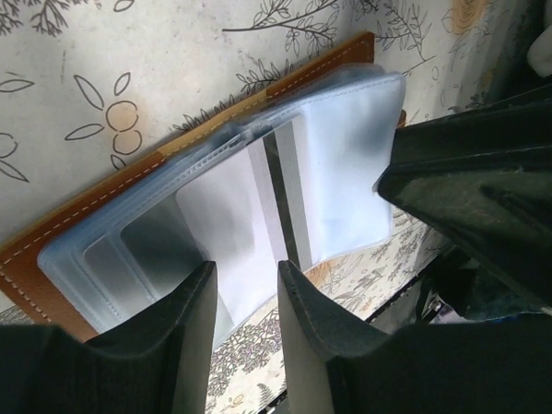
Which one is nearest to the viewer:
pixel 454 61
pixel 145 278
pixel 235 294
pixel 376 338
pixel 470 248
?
pixel 376 338

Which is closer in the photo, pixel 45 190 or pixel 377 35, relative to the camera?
pixel 45 190

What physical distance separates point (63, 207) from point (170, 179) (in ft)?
0.104

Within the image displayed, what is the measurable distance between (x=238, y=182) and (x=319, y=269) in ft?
0.361

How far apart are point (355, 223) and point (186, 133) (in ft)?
0.323

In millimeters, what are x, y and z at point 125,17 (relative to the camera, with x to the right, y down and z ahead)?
(-39, -48, 100)

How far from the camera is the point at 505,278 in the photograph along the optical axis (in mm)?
149

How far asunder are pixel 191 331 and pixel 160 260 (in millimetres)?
55

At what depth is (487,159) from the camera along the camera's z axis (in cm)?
13.3

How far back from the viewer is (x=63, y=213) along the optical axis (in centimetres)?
10.9

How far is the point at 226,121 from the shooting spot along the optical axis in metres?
0.136

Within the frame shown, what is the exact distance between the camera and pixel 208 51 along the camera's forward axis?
4.74 inches

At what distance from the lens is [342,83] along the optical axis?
152 millimetres

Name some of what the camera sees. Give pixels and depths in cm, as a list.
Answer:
- holder (45, 242): 10.8 cm

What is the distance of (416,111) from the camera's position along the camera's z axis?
0.745ft

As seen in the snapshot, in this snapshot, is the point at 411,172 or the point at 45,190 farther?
the point at 411,172

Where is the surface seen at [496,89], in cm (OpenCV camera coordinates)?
(15.8, -8.4, 29.3)

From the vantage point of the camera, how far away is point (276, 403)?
28.3 centimetres
